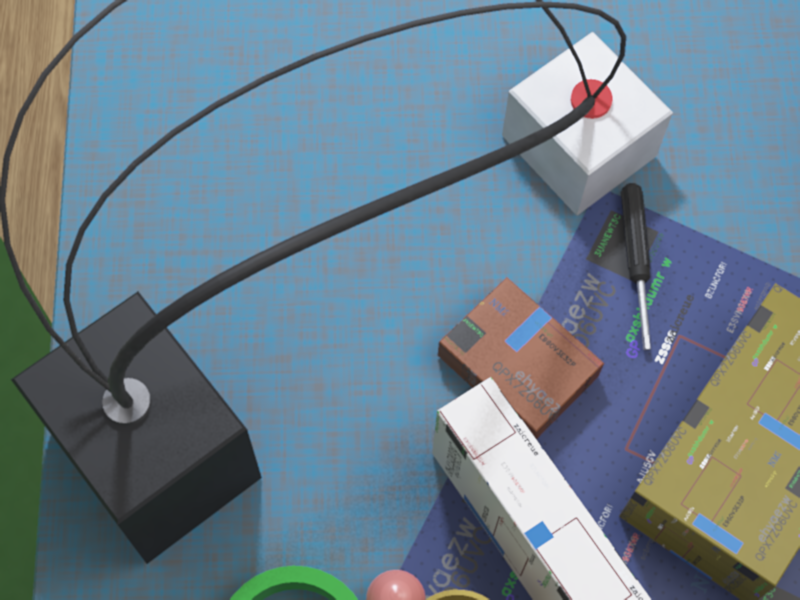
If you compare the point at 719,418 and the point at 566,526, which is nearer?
the point at 566,526

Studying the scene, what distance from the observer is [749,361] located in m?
0.90

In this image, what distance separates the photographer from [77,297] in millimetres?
982

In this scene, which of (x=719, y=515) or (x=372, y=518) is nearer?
(x=719, y=515)

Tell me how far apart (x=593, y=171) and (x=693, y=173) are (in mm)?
110

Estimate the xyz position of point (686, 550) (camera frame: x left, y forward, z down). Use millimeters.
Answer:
(-181, 893, 158)

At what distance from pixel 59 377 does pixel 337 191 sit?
10.44 inches

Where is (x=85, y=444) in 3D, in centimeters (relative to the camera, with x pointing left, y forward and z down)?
(18.3, 82.5, 8.4)

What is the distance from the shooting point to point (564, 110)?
3.169ft

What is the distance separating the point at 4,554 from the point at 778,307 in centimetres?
90.6

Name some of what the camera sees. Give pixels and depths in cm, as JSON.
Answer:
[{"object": "screwdriver", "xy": [637, 249], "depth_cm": 98.1}]

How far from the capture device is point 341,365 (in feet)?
3.16

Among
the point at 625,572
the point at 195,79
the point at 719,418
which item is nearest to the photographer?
the point at 625,572

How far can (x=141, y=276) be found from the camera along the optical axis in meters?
0.99

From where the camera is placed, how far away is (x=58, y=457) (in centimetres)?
93.8

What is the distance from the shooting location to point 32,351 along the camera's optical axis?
1.62 m

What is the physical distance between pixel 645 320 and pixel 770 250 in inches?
4.40

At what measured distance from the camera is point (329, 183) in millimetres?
1017
